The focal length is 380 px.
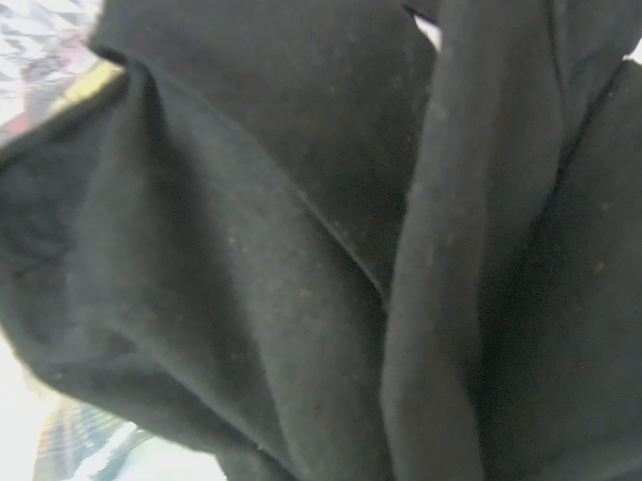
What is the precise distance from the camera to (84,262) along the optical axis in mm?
70

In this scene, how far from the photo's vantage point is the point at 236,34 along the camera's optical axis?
6.5 cm

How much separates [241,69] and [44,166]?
0.038 m

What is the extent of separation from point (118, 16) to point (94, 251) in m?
0.036

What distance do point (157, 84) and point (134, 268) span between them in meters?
0.028

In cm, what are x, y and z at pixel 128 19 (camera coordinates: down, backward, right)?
(-3.3, -6.9, -3.0)

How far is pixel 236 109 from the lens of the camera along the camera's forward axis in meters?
0.061

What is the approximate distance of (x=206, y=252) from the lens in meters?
0.067

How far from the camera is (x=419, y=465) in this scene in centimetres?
5.6

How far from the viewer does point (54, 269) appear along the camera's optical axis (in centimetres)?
7.5

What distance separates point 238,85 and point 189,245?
25 millimetres

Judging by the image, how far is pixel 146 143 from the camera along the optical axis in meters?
0.068

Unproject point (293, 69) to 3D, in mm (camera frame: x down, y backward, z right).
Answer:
(-26, -64, -4)

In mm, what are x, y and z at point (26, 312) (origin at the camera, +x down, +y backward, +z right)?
(12, -75, -49)

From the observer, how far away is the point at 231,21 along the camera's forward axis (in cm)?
6.6

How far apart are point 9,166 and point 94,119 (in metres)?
0.016

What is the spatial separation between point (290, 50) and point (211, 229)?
3.0 centimetres

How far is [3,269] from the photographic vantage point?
0.247 ft
